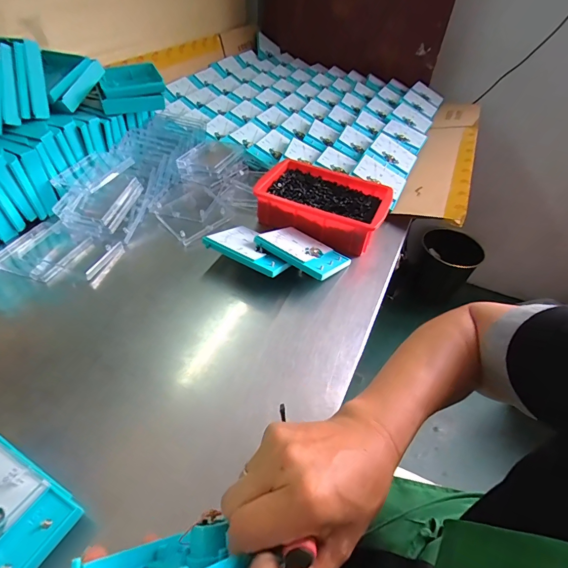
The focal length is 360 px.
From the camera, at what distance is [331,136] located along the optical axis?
77.1 cm

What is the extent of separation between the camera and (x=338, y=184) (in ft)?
2.015

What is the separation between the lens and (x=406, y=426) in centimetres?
25.8

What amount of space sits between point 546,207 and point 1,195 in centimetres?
163.1

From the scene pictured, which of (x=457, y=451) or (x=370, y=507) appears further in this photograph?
(x=457, y=451)

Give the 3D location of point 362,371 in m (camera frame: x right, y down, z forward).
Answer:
(0.283, 0.317, 1.292)

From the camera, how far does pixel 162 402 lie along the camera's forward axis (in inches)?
14.38

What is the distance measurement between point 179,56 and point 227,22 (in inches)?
9.42

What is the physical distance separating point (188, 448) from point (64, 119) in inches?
20.96

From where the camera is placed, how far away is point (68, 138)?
1.802ft

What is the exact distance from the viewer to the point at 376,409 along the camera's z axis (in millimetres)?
264

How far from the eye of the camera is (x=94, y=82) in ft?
1.952

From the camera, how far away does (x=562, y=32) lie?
1087 millimetres

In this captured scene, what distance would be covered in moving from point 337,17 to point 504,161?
0.699m

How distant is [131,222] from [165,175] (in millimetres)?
135

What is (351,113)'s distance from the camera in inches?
34.25

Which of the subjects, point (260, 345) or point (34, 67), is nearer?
point (260, 345)

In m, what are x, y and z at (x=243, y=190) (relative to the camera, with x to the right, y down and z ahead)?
(-0.069, -0.159, 0.612)

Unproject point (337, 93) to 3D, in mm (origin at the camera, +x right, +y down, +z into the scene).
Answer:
(142, -508, 955)

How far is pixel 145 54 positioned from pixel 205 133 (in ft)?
0.857

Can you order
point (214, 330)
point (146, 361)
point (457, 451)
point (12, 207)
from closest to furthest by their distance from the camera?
1. point (146, 361)
2. point (214, 330)
3. point (12, 207)
4. point (457, 451)

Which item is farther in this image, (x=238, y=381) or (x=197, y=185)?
(x=197, y=185)

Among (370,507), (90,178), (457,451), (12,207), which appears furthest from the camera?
(457,451)
